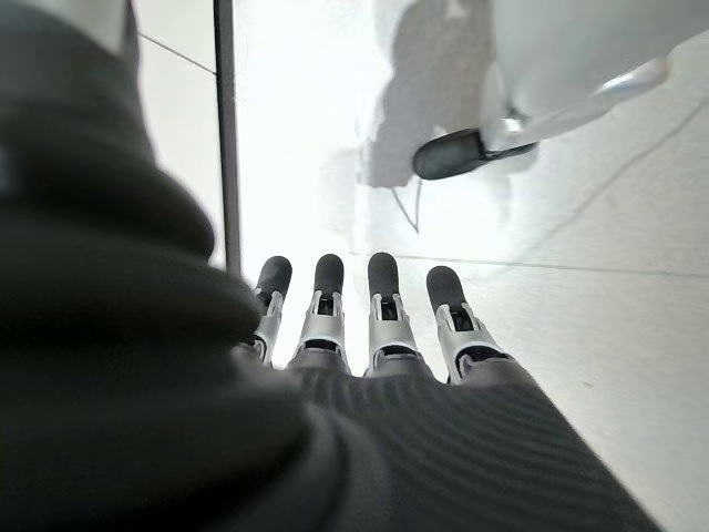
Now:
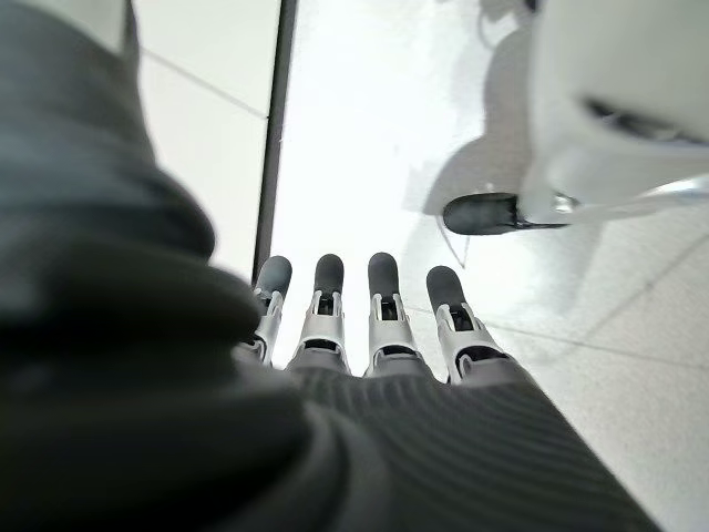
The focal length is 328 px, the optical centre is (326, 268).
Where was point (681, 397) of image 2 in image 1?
[646, 301]
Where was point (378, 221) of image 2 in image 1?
[343, 170]
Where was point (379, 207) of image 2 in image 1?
[343, 156]
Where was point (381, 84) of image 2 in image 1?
[329, 24]
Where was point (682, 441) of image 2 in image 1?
[652, 343]
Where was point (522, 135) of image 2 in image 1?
[475, 62]
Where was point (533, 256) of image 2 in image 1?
[497, 185]
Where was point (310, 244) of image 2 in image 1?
[278, 203]
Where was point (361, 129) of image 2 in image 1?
[314, 74]
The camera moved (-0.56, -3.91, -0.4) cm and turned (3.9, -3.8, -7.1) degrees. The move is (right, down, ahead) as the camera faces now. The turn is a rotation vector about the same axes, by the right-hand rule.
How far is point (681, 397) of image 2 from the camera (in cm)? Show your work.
Same point in image 1: (646, 301)
Lens distortion: too large to triangulate
Estimated depth ≈ 43.1 cm
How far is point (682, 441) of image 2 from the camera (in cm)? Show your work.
Same point in image 1: (652, 343)
Lens distortion: too large to triangulate
Estimated depth ≈ 43.3 cm
